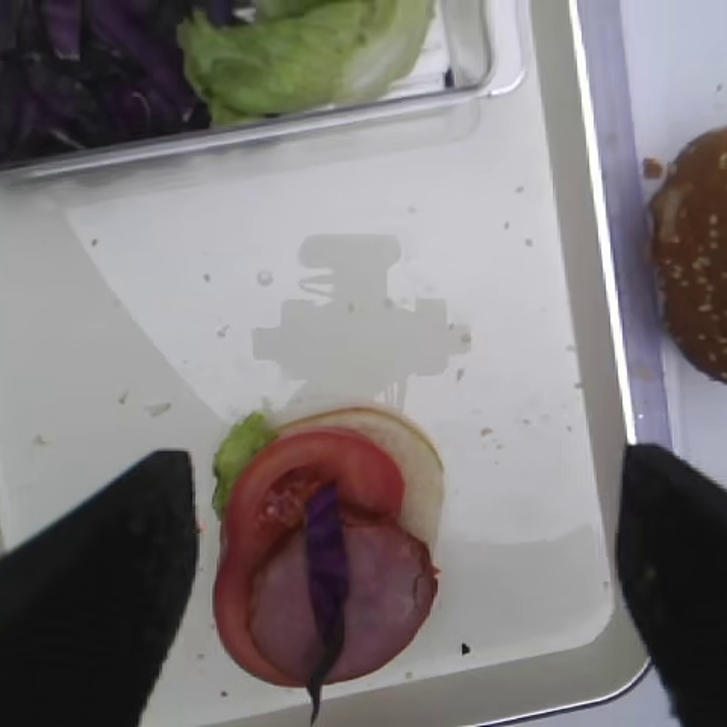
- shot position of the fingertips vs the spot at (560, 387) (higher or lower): lower
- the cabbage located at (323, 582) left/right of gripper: left
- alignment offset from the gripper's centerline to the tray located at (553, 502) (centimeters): right by 6.1; down by 10.4
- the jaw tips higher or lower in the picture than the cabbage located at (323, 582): higher
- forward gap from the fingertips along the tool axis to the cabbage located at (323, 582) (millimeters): 103
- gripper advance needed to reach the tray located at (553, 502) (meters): 0.151
